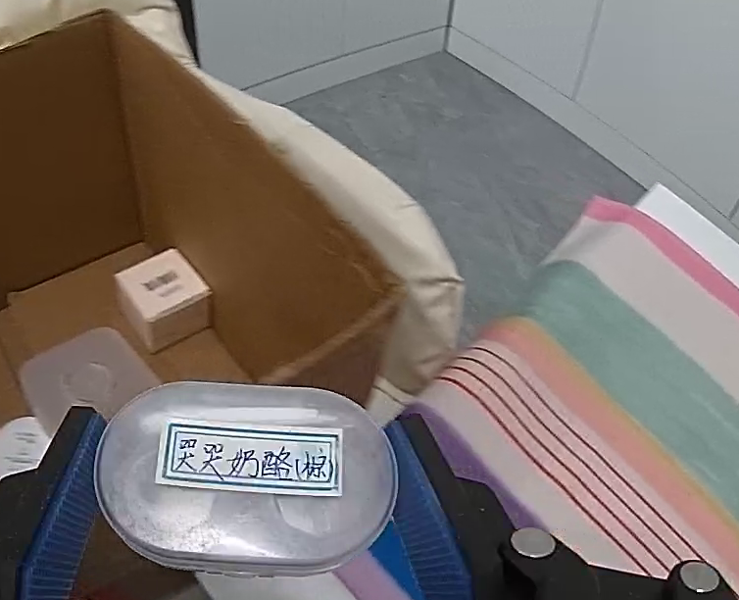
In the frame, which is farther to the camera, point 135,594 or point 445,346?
point 445,346

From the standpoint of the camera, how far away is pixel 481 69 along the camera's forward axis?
4.983 ft

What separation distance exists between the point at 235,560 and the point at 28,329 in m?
0.381

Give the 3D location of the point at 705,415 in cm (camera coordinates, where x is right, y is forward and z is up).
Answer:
(25.4, 39.3, -8.6)

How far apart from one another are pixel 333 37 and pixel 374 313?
1.259 metres

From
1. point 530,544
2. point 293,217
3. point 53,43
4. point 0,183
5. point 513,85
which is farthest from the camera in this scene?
point 513,85

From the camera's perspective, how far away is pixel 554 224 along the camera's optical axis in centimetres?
118.7

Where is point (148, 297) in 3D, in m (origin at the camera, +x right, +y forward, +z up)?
(-0.150, 0.394, 0.001)

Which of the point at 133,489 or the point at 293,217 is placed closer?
the point at 133,489

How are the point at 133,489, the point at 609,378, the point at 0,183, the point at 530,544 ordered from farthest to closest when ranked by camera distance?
1. the point at 609,378
2. the point at 0,183
3. the point at 133,489
4. the point at 530,544

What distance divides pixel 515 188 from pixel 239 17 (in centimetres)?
66.9

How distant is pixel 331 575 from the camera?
306 millimetres

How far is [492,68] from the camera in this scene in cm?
148.4

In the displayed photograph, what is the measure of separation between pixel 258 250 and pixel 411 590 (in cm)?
20.4

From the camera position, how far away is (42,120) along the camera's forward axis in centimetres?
33.7

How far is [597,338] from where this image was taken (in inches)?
16.79

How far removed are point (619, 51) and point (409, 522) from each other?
133.0 cm

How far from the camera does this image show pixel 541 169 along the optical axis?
4.237 feet

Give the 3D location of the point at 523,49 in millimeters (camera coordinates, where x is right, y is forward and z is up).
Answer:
(406, 1375, 602)

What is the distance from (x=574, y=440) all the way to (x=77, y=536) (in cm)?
34.2

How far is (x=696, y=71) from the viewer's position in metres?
1.040

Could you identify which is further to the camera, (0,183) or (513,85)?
(513,85)

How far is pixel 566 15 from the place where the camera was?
4.019 feet
